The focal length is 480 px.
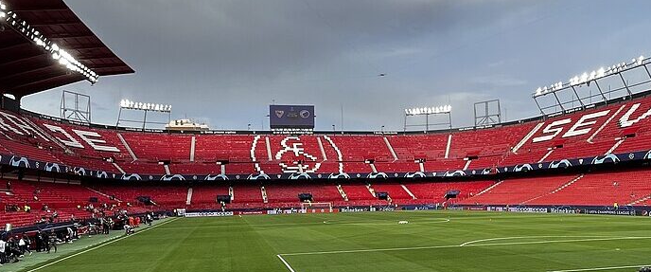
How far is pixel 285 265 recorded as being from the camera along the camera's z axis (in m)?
18.7

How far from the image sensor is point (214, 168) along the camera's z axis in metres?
72.4

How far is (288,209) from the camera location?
6748 centimetres

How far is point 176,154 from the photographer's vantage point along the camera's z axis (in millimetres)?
75388

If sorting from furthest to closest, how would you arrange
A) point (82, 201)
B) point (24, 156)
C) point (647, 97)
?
point (647, 97) > point (82, 201) > point (24, 156)

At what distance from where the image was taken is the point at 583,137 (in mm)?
66073

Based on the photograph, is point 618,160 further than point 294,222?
Yes

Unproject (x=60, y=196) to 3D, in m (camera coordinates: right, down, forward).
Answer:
(-26.85, 6.18, 47.57)

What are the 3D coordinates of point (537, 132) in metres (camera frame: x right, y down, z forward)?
(33.76, -0.46, 77.10)

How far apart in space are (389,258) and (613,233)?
1561 centimetres

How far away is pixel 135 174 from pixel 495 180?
53.1 m

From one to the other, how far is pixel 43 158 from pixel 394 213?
3798 centimetres

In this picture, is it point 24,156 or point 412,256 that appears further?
point 24,156

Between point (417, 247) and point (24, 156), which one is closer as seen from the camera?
point (417, 247)

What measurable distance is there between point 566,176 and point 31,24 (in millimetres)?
63098

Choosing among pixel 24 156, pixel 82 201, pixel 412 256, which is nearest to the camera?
pixel 412 256

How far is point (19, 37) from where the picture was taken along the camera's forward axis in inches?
1602

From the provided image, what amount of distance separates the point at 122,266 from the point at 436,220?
2955cm

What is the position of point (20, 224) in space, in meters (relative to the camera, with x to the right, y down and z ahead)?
(-19.51, 5.66, 29.94)

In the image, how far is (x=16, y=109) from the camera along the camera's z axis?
57628 millimetres

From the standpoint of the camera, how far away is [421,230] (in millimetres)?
32134

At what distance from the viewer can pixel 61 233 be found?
102 feet

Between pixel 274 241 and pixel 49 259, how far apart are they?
11.7 metres
